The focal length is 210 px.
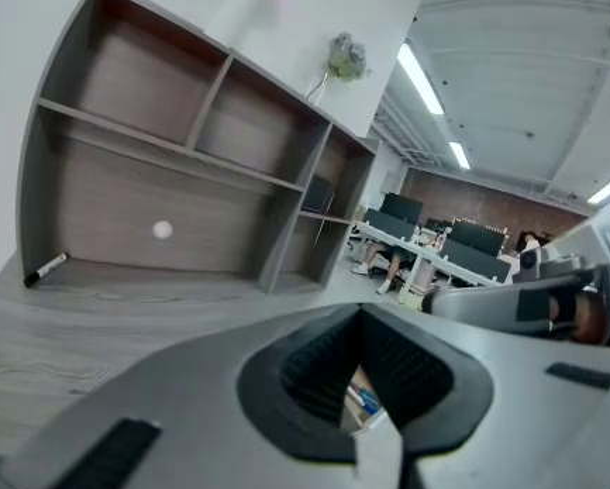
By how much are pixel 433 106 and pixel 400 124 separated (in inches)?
48.73

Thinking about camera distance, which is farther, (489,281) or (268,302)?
(489,281)

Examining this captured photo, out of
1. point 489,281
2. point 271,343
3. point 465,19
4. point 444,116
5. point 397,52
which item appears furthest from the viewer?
point 444,116

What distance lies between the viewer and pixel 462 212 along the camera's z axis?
3.459m

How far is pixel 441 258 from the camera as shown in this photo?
1.999 meters

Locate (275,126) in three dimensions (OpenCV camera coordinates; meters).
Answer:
(-0.091, -0.313, 0.525)

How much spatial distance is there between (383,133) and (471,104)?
5.853 ft

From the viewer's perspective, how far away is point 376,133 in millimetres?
3471

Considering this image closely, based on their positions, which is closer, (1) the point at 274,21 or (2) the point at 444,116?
(1) the point at 274,21

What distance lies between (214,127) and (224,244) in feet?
1.004

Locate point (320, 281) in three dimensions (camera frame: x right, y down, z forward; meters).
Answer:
(0.053, 0.131, 0.769)

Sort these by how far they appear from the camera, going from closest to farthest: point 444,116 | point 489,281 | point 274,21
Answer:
1. point 274,21
2. point 489,281
3. point 444,116

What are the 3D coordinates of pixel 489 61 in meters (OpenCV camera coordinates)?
(1.593, -1.622, 0.988)

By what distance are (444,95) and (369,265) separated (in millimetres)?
2515

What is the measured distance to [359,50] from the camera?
434 mm

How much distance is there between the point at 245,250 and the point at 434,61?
2454 mm

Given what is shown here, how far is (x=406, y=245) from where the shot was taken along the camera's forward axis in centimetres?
218.8

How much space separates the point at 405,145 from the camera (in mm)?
3437

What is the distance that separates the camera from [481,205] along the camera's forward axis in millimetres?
3214

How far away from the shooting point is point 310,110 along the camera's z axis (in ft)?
1.602

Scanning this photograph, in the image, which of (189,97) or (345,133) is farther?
(345,133)

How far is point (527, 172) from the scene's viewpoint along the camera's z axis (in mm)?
2281

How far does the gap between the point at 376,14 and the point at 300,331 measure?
3.255ft
